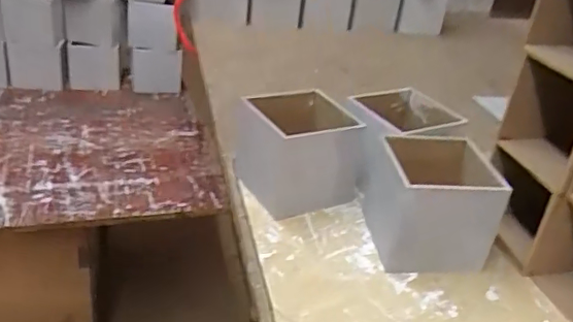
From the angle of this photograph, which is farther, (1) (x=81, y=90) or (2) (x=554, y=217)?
(1) (x=81, y=90)

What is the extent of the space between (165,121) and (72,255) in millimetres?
389

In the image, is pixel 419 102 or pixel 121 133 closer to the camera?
pixel 419 102

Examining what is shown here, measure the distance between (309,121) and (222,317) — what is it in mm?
635

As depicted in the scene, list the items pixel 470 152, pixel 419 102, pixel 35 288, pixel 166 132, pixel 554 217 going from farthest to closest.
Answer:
pixel 166 132
pixel 35 288
pixel 419 102
pixel 470 152
pixel 554 217

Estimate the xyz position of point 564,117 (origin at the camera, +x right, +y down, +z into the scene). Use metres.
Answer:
(0.322, -0.051, 0.664)

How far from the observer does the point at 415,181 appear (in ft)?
1.876

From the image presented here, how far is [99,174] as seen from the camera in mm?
1064

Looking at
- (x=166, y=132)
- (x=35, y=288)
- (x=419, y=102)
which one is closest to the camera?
(x=419, y=102)

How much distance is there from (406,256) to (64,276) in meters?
0.728

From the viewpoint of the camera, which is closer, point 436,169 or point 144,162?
point 436,169

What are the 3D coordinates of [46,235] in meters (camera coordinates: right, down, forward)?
(-0.423, 0.132, 1.012)

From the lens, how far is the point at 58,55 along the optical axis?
1.373 metres

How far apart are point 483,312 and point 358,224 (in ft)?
0.578

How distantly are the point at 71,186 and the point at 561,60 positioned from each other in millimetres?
814

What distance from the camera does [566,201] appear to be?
1.913 feet

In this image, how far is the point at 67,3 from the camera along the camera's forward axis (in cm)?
127.7

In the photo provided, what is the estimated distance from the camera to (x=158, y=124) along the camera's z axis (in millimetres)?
1300

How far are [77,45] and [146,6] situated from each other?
19.5 cm

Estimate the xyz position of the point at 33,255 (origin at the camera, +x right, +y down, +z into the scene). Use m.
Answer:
(-0.465, 0.173, 1.053)

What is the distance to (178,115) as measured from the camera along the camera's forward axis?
4.388 ft

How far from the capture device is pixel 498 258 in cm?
64.5

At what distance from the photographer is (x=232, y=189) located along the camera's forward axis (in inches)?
29.01
